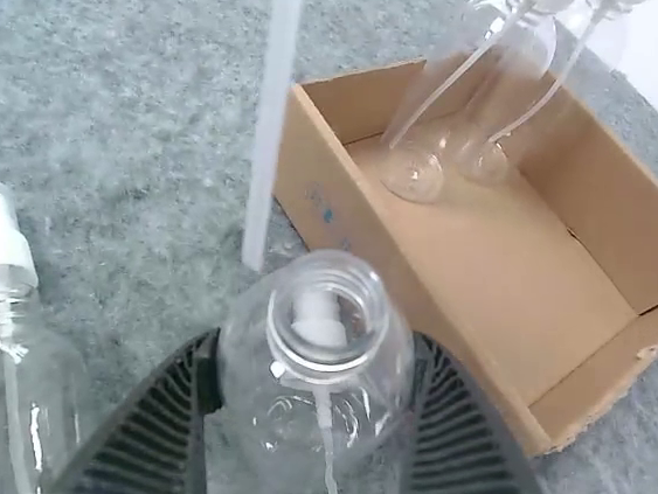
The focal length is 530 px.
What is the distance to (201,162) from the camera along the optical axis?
23.5 centimetres

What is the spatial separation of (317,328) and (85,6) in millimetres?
235

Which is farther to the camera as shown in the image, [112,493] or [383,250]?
[383,250]

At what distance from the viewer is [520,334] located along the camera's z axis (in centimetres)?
24.1

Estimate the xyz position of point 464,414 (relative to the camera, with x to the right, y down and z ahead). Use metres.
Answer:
(0.025, 0.031, 0.099)

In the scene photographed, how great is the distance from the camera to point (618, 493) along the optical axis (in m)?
0.220

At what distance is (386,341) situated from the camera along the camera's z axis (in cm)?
11.4

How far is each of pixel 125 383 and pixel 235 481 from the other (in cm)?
5.0

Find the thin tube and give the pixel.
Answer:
[274, 116]

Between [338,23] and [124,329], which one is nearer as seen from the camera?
[124,329]

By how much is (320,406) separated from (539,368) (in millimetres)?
157

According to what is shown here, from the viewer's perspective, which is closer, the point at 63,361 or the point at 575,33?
the point at 63,361

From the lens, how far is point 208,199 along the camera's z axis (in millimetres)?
226

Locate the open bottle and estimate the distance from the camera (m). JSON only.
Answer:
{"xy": [321, 414], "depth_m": 0.113}

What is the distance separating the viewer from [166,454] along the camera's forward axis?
0.089 m

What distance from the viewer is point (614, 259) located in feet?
0.905

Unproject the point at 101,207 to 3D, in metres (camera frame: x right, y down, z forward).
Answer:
(-0.090, -0.016, 0.209)

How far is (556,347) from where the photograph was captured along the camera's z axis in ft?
0.803

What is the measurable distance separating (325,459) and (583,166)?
223 millimetres
